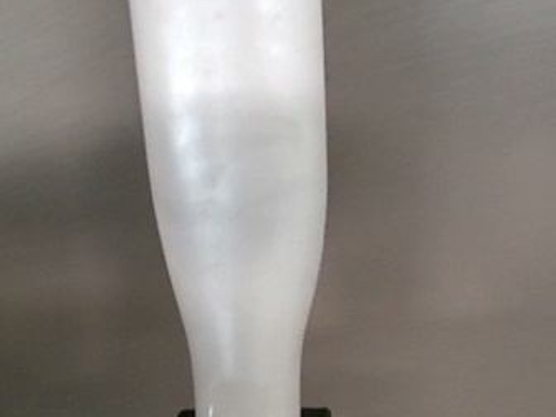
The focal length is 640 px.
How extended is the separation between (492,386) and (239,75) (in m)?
0.128

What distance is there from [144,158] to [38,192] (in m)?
0.035

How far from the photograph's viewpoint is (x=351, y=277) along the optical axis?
0.628 feet

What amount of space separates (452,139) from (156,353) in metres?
0.111

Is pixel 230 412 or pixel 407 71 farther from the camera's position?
pixel 407 71

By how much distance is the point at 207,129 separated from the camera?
0.136m

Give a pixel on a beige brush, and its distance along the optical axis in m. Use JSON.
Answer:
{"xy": [227, 110], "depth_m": 0.135}

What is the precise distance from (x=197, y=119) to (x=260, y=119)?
0.013 metres

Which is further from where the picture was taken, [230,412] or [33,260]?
[33,260]

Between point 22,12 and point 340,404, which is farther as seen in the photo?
point 340,404

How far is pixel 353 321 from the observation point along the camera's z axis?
19.5 cm

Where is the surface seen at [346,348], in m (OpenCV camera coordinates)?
(0.021, 0.043, 0.197)

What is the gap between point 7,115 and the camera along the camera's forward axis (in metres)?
0.188

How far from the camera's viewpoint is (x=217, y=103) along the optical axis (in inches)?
5.32

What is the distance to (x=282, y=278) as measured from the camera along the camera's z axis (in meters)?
0.146

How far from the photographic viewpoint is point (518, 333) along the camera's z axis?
0.191 meters

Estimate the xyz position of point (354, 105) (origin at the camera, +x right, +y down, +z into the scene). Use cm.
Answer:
(2.2, -2.9, 17.9)

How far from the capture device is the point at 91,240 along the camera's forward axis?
196 millimetres
